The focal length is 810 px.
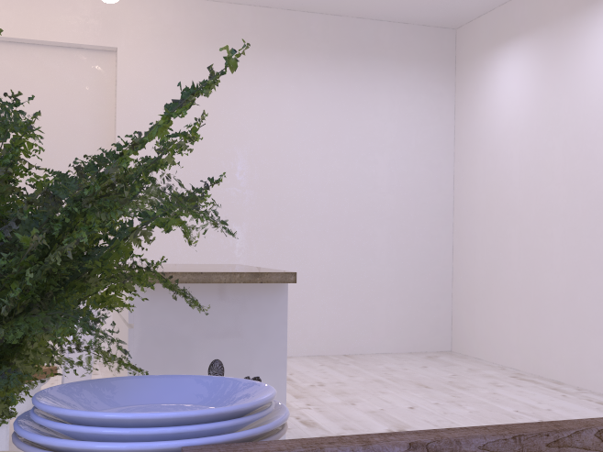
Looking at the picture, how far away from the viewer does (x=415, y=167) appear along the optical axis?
7.22 meters

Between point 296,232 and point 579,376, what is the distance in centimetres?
262

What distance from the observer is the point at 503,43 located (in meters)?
6.53

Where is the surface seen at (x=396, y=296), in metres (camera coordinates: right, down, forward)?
(0.84, 0.63, 7.15)

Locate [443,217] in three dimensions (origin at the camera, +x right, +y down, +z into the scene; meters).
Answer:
(1.29, -0.07, 7.29)

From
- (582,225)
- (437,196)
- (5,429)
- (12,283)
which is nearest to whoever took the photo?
(12,283)

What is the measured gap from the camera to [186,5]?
6682mm

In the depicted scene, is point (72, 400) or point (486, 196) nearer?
point (72, 400)

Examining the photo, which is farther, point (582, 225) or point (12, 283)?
point (582, 225)

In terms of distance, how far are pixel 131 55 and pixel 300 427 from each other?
3.60 m

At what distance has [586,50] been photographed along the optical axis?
214 inches

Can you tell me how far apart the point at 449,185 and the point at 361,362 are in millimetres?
1863

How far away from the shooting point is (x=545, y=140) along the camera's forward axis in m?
5.91

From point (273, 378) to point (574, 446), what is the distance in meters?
3.04

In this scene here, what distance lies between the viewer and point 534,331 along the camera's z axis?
19.6 feet

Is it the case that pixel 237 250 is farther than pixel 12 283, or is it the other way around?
pixel 237 250

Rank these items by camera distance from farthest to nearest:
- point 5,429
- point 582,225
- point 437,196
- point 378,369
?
point 437,196
point 378,369
point 582,225
point 5,429

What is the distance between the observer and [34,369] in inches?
22.3

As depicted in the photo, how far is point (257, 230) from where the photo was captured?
681 centimetres

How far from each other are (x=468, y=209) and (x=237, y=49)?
2395 millimetres

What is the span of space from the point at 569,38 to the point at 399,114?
1872 millimetres

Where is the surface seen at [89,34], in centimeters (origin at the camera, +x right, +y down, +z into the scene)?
(-164, -149, 647)

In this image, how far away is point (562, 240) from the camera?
5.67 metres
